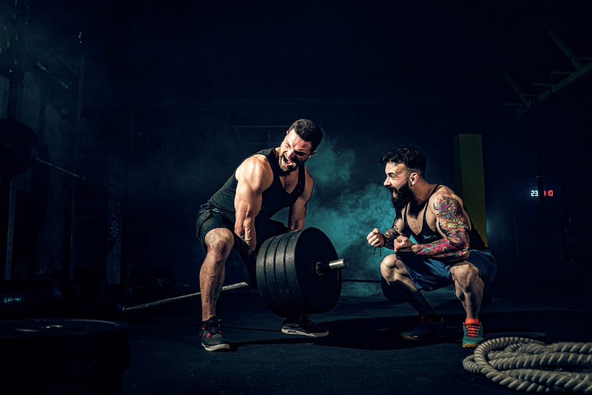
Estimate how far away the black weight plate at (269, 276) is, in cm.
199.8
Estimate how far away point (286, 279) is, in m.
1.95
